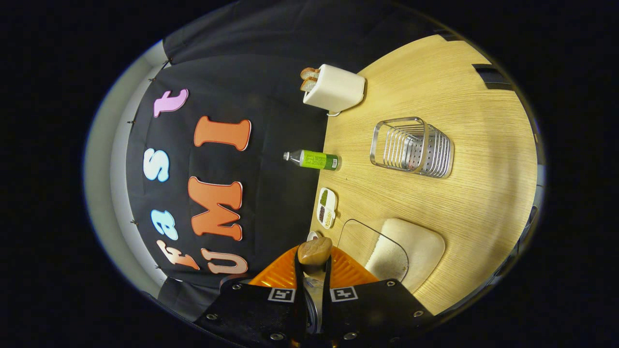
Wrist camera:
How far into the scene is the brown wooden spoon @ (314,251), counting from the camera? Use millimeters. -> Roughly 102 mm.
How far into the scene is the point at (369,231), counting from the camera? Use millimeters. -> Roughly 364 mm.
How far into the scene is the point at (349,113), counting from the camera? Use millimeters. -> Roughly 535 mm.
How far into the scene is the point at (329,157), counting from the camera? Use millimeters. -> Roughly 549 mm.
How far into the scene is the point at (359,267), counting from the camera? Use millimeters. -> Roughly 90 mm.
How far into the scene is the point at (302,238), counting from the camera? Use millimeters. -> Roughly 879 mm.
